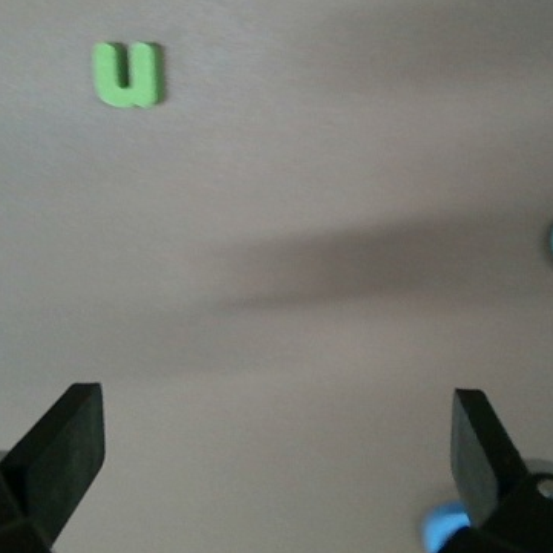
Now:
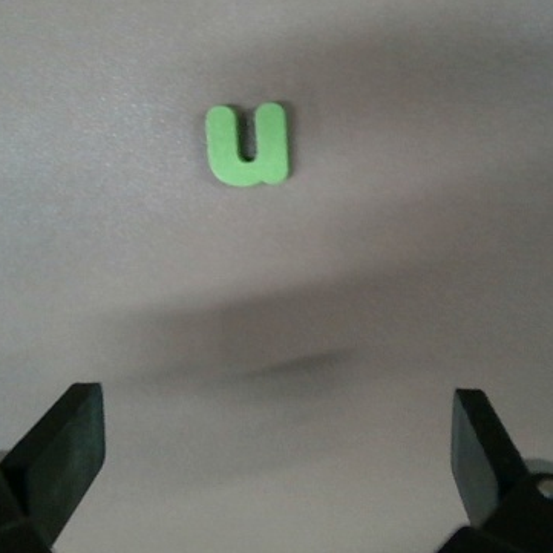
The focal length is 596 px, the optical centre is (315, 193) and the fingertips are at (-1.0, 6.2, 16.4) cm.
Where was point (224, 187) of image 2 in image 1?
[106, 106]
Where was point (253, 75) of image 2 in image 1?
[138, 20]
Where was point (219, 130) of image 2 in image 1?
[103, 62]
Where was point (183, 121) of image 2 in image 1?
[80, 52]
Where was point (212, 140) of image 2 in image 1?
[97, 69]
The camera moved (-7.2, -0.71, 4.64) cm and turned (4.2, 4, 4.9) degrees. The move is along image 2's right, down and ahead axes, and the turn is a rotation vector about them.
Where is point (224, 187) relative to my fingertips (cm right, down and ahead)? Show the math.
In image 1: (106, 106)
Lens distortion: small
Corrected for the turn = (106, 106) rotated by (-4.2, -4, -4.9) degrees = (55, 169)
Disparity in x = 55 - 224 = -169 px
Pixels from centre = 55 - 315 = -260 px
Depth = (focal length × move right - pixels from centre × move ahead) / disparity = (596 × (-7.2) - (-260) × 4.64) / (-169) = (-4291.2 - (-1206.4)) / (-169) = -3084.8 / (-169) = 18.3 cm
Right of the camera = (x - centre x) × depth / focal length = (224 - 315) × 18.3 / 596 = -2.8 cm
Down from the camera = (y - centre y) × depth / focal length = (187 - 193) × 18.3 / 596 = -0.2 cm
From the fingertips = (right, down, depth) - fingertips = (-2.8, -0.2, 18.3) - (-1.0, 6.2, 16.4) = (-1.8, -6.4, 1.9) cm
Between the fingers? no
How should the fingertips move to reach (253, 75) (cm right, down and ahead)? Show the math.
In image 1: (138, 20)
Lens distortion: small
Corrected for the turn = (138, 20) rotated by (-4.2, -4, -4.9) degrees = (83, 80)
Disparity in x = 83 - 253 = -170 px
Pixels from centre = 83 - 315 = -232 px
Depth = (focal length × move right - pixels from centre × move ahead) / disparity = (596 × (-7.2) - (-232) × 4.64) / (-170) = (-4291.2 - (-1076.48)) / (-170) = -3214.72 / (-170) = 18.9 cm
Right of the camera = (x - centre x) × depth / focal length = (253 - 315) × 18.9 / 596 = -2.0 cm
Down from the camera = (y - centre y) × depth / focal length = (75 - 193) × 18.9 / 596 = -3.7 cm
From the fingertips = (right, down, depth) - fingertips = (-2.0, -3.7, 18.9) - (-1.0, 6.2, 16.4) = (-1.0, -9.9, 2.5) cm
Between the fingers? no
